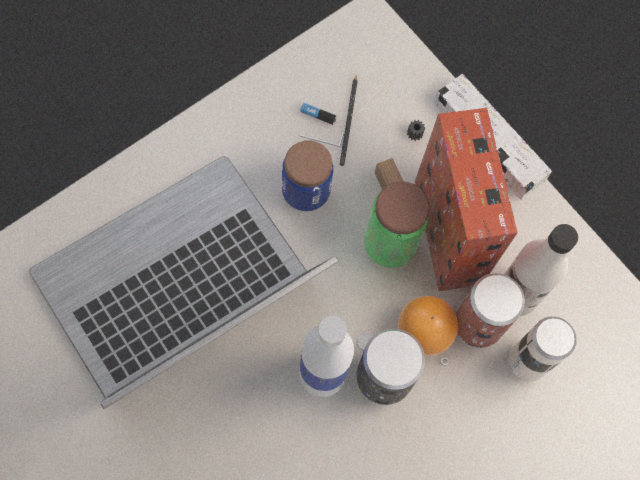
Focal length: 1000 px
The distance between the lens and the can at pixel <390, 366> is 1.18 meters.
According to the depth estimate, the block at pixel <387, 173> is 1.35 meters from the camera.
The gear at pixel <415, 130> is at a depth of 1.38 meters.
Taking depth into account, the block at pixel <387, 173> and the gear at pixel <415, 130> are 0.08 meters apart.
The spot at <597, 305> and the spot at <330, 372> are 0.41 meters apart.
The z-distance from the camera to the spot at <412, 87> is 1.43 meters.
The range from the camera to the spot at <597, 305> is 1.33 meters.
